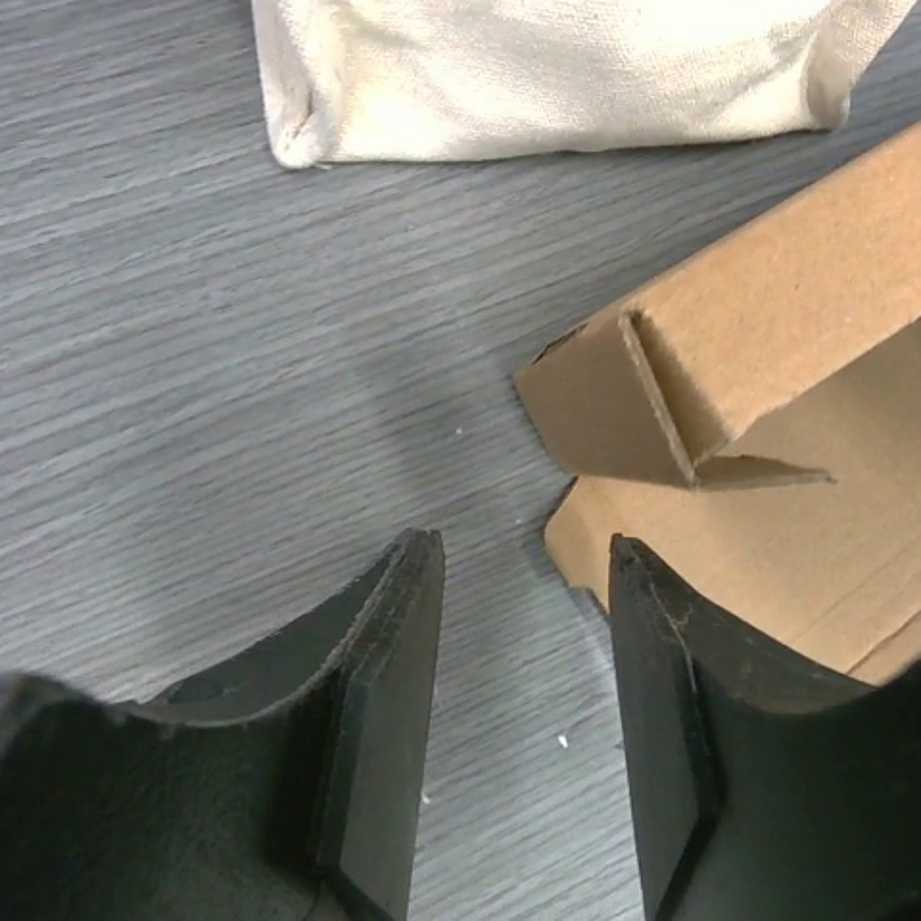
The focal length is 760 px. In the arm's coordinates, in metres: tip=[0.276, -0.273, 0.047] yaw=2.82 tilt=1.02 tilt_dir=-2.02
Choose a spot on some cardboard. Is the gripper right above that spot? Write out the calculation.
Cardboard: pixel (835, 363)
Where the gripper would land: (500, 557)
Error right in the image ≈ 0.036 m
Error up in the image ≈ 0.027 m
Image right, in the arm's axes = (cos(yaw), sin(yaw)) = (cos(2.82), sin(2.82)) = (-0.949, 0.316)
Image up, in the arm's axes = (-sin(yaw), cos(yaw)) = (-0.316, -0.949)
Move = error right × image right + error up × image up = 0.036 × (-0.949, 0.316) + 0.027 × (-0.316, -0.949) = (-0.043, -0.014) m
Target = tip + move = (0.276, -0.273) + (-0.043, -0.014) = (0.233, -0.287) m
Distance to move = √((-0.043)² + (-0.014)²) = 0.045 m
Lined up (within 0.02 m)? 0.045 ≥ 0.02, so no
